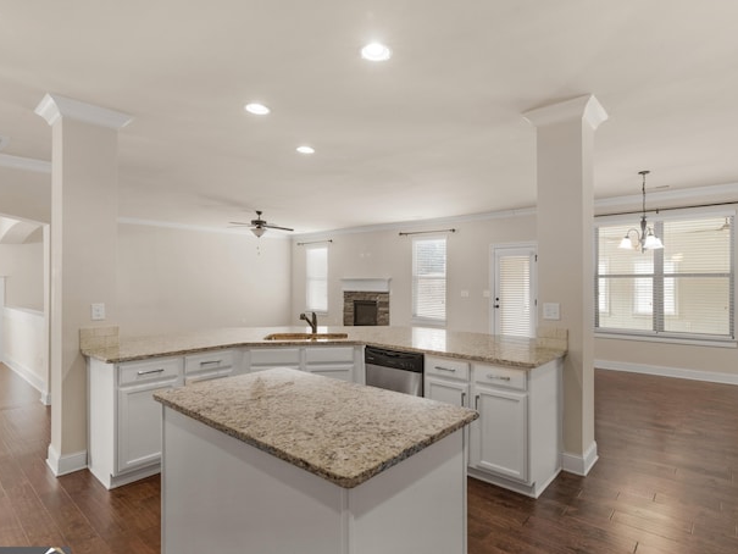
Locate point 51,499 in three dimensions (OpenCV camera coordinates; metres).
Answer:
(-2.00, 1.41, 2.52)

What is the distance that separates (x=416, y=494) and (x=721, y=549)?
2.01 metres

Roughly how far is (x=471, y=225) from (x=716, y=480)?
5.24 meters

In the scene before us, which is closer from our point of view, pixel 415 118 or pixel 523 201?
pixel 415 118

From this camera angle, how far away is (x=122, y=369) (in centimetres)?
265

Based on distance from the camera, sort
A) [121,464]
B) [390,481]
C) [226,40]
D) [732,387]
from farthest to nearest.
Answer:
1. [732,387]
2. [121,464]
3. [226,40]
4. [390,481]

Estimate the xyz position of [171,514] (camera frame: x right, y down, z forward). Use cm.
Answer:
(-77, 93, 155)

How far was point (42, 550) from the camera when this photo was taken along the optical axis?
2.05 meters

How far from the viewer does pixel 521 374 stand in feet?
8.21

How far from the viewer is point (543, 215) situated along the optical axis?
2.97m

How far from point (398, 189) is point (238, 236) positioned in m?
5.20

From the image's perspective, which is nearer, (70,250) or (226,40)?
(226,40)

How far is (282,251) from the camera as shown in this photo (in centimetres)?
1031

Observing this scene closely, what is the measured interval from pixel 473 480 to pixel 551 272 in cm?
159

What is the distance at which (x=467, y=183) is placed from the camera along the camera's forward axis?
509 centimetres

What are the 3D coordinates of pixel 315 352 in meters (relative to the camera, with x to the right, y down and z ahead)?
(-0.46, 0.65, 3.46)

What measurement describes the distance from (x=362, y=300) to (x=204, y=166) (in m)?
5.12

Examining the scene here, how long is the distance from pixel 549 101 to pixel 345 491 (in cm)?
282

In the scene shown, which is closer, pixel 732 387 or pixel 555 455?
pixel 555 455

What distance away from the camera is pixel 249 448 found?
4.16ft

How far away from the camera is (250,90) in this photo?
8.76ft

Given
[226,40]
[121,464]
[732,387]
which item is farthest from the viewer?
[732,387]

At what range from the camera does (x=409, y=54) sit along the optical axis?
2218 millimetres
